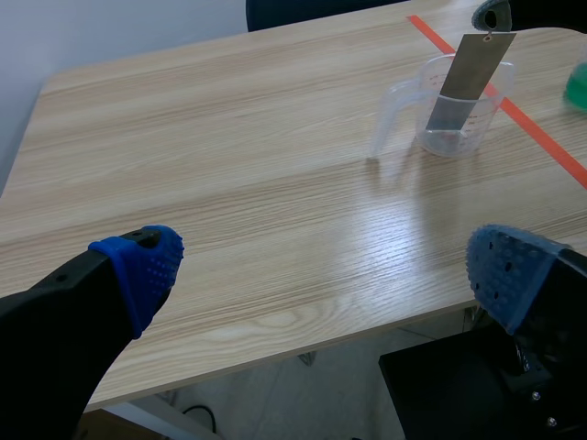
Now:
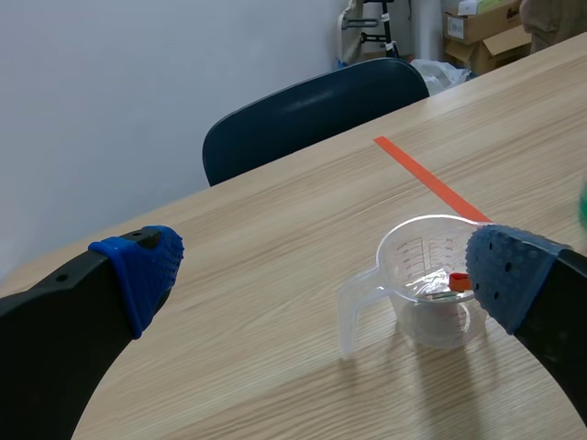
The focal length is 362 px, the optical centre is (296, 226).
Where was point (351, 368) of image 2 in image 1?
[376, 164]
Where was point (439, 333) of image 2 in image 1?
[450, 138]
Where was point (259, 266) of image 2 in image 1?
[300, 95]
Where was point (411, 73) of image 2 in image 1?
out of view
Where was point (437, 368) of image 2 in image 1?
[439, 168]
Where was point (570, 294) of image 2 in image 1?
on the gripper
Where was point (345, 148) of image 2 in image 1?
[380, 20]
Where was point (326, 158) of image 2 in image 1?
[362, 25]
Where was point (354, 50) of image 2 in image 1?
out of view
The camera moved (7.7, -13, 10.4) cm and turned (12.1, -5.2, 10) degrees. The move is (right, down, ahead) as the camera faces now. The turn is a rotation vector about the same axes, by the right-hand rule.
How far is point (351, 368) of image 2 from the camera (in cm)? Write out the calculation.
In image 1: (376, 164)
Lens distortion: small
Without the rotation = (376, 164) rotated by (-12.1, 5.2, -10) degrees = (404, 224)
Shift in y = 224 - 368 = -144 px
Pixels from centre = 224 - 226 = -2 px
Depth = (focal length × move down - pixels from centre × move ahead) / shift = (362 × (-13) - (-2) × 10.4) / (-144) = (-4706 - (-20.8)) / (-144) = -4685.2 / (-144) = 32.5 cm
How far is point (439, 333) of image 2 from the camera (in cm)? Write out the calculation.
In image 1: (450, 138)
Lens distortion: small
Without the rotation = (450, 138) rotated by (-12.1, 5.2, -10) degrees = (472, 186)
Shift in y = 186 - 333 = -147 px
Pixels from centre = 186 - 226 = -40 px
Depth = (focal length × move down - pixels from centre × move ahead) / shift = (362 × (-13) - (-40) × 10.4) / (-147) = (-4706 - (-416)) / (-147) = -4290 / (-147) = 29.2 cm
